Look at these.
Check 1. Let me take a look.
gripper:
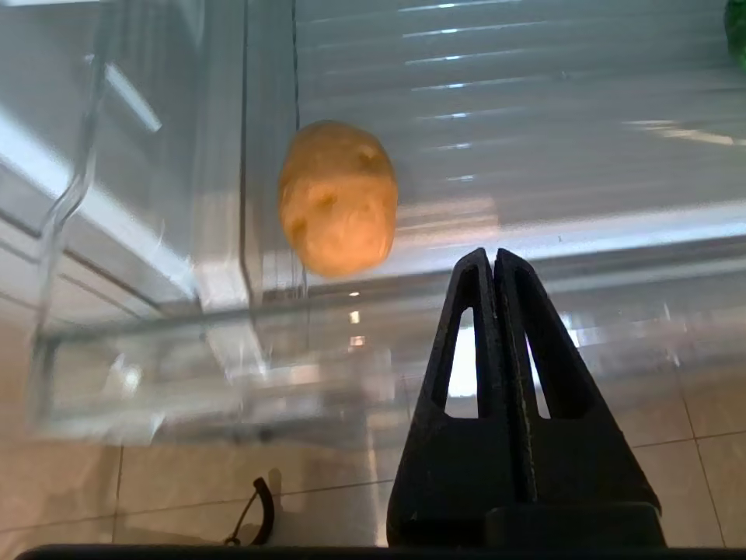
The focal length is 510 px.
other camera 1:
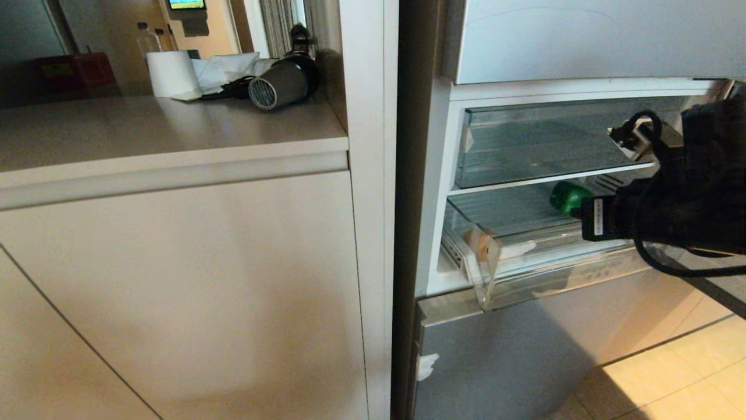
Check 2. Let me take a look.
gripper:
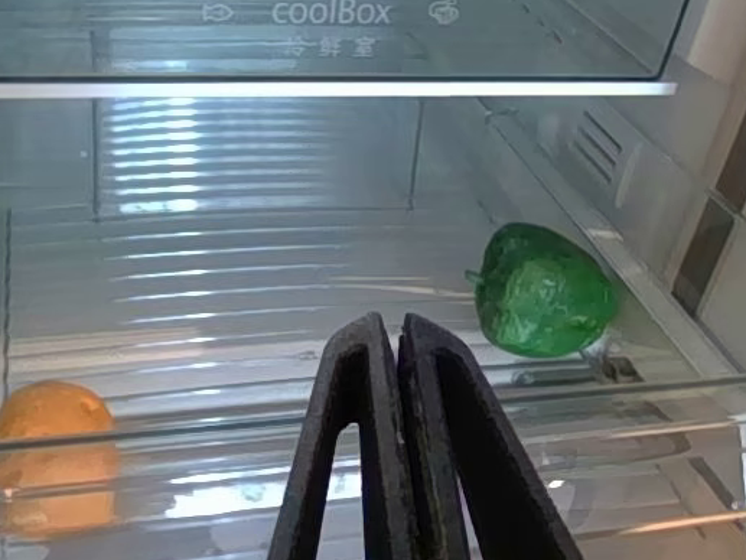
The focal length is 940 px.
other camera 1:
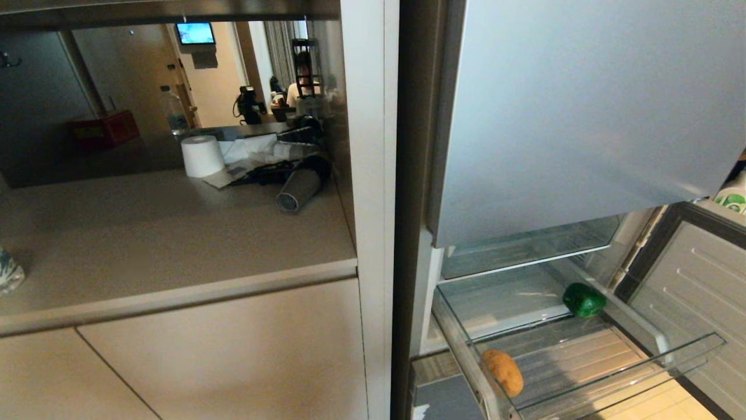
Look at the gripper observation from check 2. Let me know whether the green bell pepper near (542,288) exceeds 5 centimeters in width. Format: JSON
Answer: {"value": true}
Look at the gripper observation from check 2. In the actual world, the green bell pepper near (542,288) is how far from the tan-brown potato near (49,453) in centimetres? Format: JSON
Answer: {"value_cm": 33.5}
